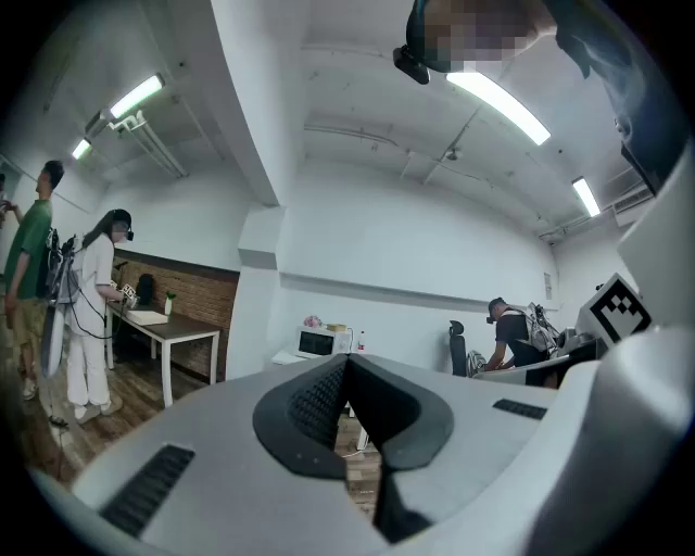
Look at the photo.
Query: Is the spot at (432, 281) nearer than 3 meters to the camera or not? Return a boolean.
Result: True
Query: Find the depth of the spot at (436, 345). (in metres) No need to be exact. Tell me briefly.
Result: It's about 1.8 meters away.
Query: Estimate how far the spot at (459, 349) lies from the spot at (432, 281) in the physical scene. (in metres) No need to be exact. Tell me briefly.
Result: Roughly 0.8 meters in a straight line.
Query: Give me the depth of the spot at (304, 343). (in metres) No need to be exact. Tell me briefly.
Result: It's 1.2 meters away.
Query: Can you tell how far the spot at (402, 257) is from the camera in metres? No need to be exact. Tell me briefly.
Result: It's about 1.8 meters away.
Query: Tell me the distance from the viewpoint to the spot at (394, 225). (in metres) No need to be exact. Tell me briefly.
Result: Somewhere near 1.9 meters.
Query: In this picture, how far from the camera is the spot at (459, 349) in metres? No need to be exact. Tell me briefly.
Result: The depth is 1.5 meters.
